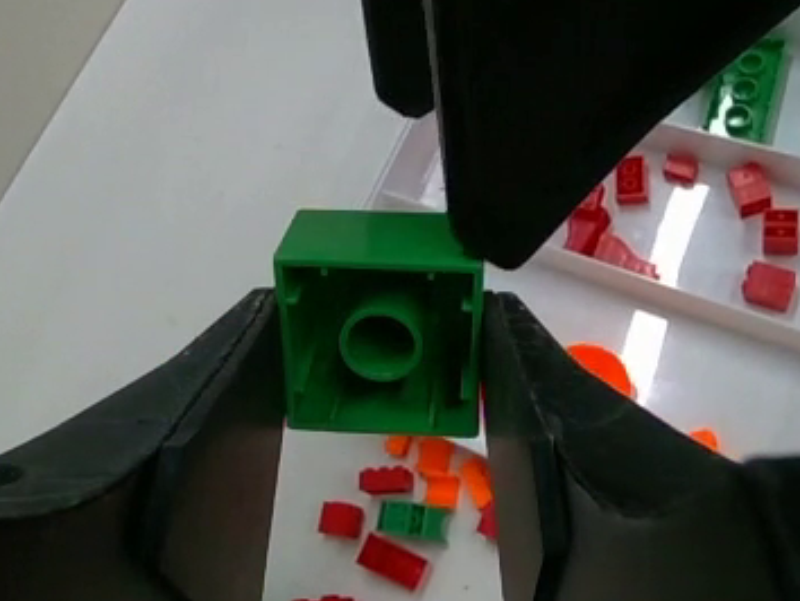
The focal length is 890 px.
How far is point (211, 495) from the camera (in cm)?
9.3
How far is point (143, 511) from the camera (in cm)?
7.2
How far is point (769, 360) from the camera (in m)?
0.406
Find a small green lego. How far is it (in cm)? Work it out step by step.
Pixel: (401, 518)
Opposite edges: (381, 515), (445, 526)
Size in the image = √((445 − 381)² + (526 − 515)²) = 65 px
Physical size ≈ 3.2 cm
Depth = focal length × physical size ÷ size in the image = 890 × 3.2 ÷ 65 = 43.8 cm
